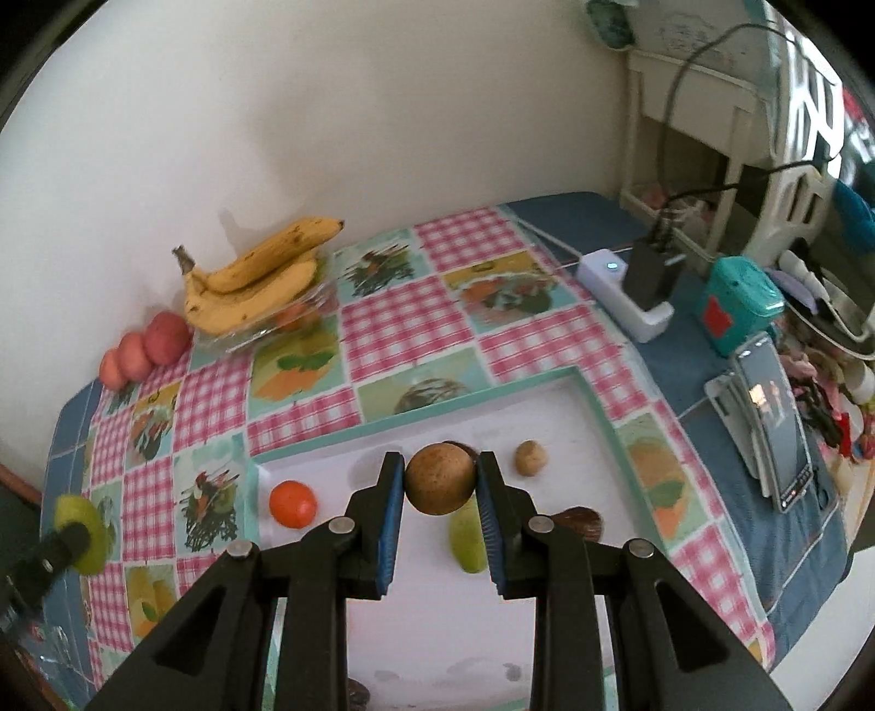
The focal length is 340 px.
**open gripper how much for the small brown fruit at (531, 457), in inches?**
The small brown fruit at (531, 457): about 1.0in.

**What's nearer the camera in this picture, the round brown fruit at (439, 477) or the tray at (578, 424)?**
The round brown fruit is nearer the lens.

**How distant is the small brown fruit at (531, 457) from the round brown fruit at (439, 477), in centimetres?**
Roughly 14.2cm.

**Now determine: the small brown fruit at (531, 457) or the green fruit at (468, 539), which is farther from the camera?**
Farther: the small brown fruit

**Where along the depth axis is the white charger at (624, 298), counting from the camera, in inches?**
I'd estimate 11.4in.

